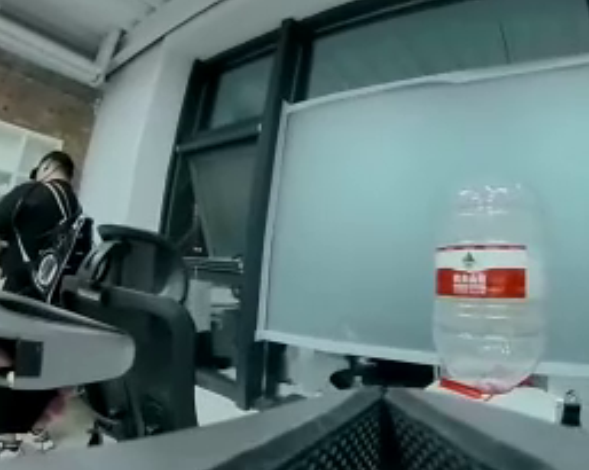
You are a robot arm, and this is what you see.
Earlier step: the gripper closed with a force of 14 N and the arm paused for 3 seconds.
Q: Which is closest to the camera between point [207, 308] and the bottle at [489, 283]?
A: bottle at [489, 283]
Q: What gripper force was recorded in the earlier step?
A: The recorded gripper force was 14 N.
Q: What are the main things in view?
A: Person, office chair, bottle, pale panel, windows, brick wall
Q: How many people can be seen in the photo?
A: There is one person in view.
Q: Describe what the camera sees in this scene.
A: An indoor room has a large pale panel in front of dark-framed windows, with a clear plastic bottle with a red and white label on the right. On the left, a person in dark clothing is near a black office chair and a grey surface. A dark mesh-like object sits at the bottom edge of the view.
